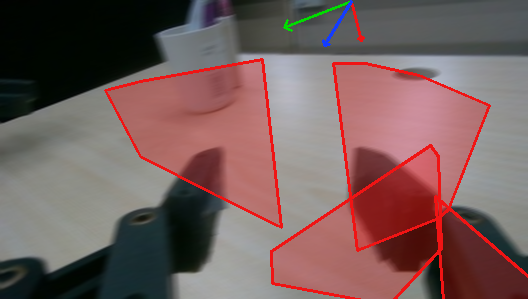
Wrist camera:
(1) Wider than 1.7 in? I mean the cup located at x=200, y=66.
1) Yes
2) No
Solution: 1)
